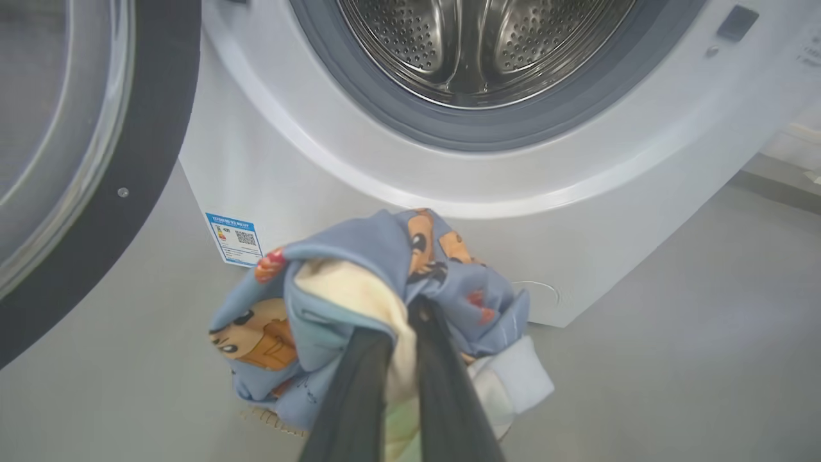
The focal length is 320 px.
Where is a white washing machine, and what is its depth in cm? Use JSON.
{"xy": [557, 119], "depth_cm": 29.0}
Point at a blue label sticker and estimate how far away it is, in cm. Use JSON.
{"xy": [235, 233], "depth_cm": 42.8}
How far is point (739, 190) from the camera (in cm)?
105.2
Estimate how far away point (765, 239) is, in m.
0.862
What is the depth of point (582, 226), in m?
0.358
